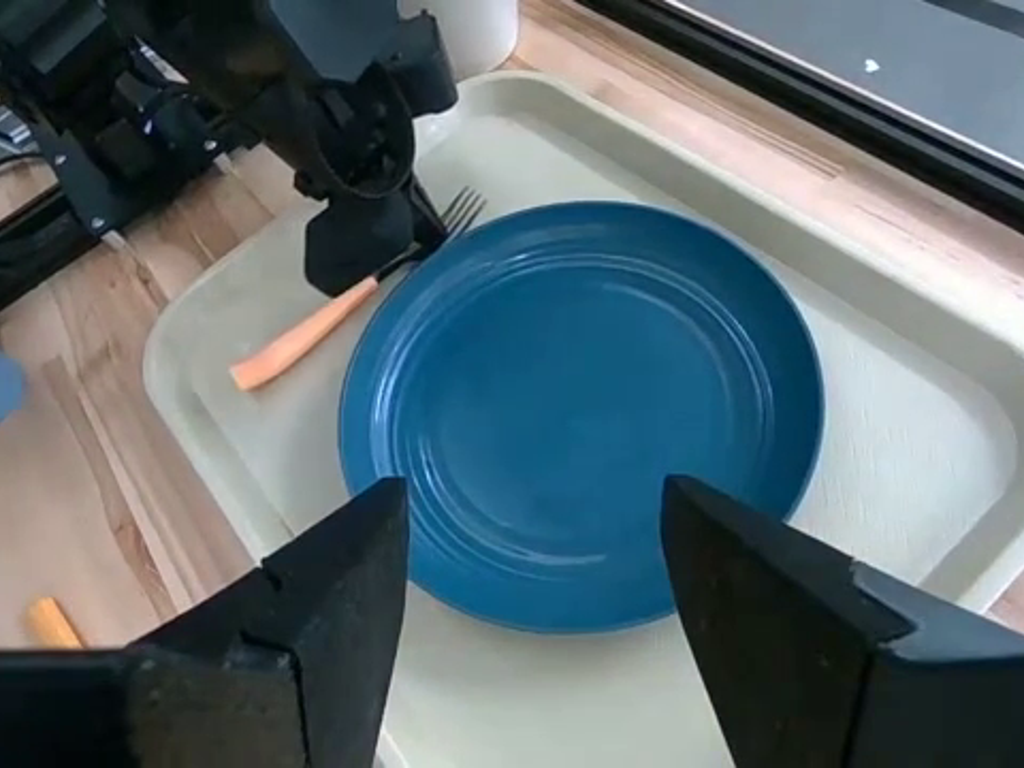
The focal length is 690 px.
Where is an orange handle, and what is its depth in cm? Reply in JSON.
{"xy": [295, 340], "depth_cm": 44.4}
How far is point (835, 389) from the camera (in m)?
0.358
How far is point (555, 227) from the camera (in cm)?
42.1
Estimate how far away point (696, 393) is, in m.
0.363
